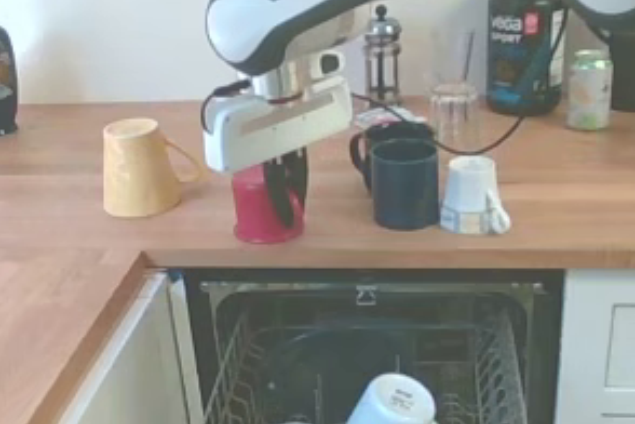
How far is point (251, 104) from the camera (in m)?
0.96
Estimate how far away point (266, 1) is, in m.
0.79
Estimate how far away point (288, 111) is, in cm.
100.2
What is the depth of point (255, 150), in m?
0.98
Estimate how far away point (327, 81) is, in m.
1.01
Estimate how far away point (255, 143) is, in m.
0.98
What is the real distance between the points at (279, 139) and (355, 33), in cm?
16.8
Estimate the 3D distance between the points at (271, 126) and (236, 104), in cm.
5.6
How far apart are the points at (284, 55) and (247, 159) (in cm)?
18.1
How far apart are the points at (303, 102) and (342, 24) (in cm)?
16.4
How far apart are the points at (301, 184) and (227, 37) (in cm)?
27.4
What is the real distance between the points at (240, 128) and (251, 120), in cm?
1.7
